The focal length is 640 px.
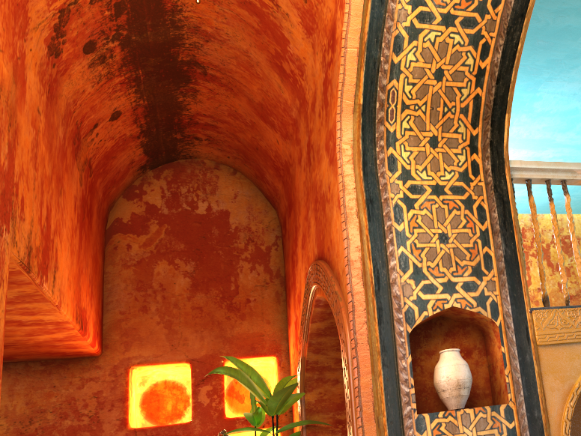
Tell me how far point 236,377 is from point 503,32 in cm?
419

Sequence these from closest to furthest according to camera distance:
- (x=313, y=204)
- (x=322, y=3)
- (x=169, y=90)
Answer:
(x=322, y=3)
(x=313, y=204)
(x=169, y=90)

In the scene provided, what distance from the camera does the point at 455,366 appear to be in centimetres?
383

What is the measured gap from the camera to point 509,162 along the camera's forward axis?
14.6ft

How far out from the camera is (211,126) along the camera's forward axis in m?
8.27

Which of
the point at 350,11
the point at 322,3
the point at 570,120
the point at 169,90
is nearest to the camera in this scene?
the point at 350,11

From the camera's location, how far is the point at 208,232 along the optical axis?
8692 millimetres

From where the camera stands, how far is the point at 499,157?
4441 millimetres

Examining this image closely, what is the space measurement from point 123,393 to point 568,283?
6.10 m

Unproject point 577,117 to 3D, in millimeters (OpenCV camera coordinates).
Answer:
(3036, -1132, 6569)

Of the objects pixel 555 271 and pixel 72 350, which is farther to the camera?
pixel 555 271

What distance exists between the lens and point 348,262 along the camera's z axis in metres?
4.08

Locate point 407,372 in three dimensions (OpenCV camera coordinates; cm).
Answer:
(70, 94, 381)

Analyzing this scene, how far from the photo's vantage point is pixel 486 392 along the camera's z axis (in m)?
4.06

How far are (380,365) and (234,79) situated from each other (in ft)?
13.9

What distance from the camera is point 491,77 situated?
14.3ft

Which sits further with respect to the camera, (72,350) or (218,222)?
(218,222)

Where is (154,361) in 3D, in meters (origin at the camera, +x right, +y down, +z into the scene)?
(-1.51, 1.69, 8.03)

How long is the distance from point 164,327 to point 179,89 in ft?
8.99

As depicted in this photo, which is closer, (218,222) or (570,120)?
(570,120)

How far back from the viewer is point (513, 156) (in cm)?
740

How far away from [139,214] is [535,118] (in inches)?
194

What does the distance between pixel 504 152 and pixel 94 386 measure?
5510mm
